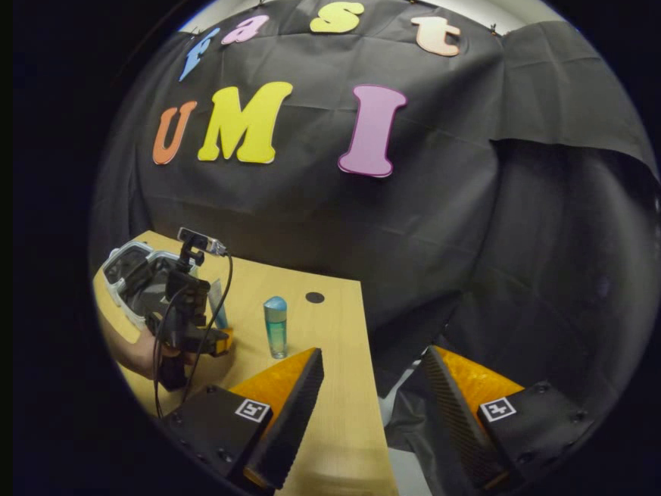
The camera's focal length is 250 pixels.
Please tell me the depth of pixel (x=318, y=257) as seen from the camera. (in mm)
About 858mm
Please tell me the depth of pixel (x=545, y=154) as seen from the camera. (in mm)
About 506mm
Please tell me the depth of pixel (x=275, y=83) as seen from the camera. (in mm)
About 661mm
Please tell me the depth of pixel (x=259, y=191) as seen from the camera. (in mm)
About 796mm
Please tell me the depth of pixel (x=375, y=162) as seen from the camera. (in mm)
About 727mm
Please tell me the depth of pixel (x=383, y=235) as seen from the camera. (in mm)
About 813mm
